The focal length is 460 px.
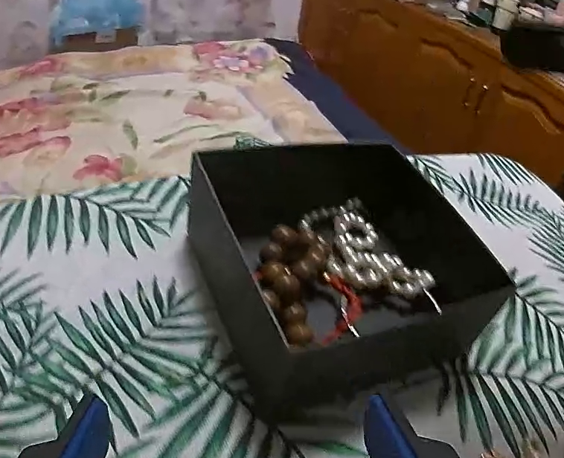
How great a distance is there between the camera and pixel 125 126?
933 millimetres

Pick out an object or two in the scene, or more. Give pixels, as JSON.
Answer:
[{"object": "square black box", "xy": [388, 328]}]

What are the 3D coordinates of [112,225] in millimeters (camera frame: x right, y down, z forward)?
(-101, -3, 263)

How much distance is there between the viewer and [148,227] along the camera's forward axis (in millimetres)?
267

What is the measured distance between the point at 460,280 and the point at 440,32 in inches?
57.69

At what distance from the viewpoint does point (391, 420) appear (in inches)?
4.04

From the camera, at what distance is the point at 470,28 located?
1.417 meters

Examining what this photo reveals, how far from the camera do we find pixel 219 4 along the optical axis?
1885mm

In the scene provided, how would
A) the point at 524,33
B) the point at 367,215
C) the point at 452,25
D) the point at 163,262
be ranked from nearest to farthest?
the point at 524,33, the point at 163,262, the point at 367,215, the point at 452,25

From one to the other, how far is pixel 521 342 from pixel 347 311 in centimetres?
12.1

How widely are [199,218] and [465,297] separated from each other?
14.9 centimetres

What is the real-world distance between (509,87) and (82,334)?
4.598ft

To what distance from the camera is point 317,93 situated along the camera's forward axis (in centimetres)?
122.8

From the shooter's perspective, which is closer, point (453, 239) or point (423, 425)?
point (423, 425)

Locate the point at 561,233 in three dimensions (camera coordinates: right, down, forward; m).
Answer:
(0.257, -0.004, 0.366)

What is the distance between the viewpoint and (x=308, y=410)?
19.6cm

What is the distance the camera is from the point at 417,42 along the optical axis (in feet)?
5.035

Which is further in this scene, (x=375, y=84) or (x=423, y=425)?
(x=375, y=84)
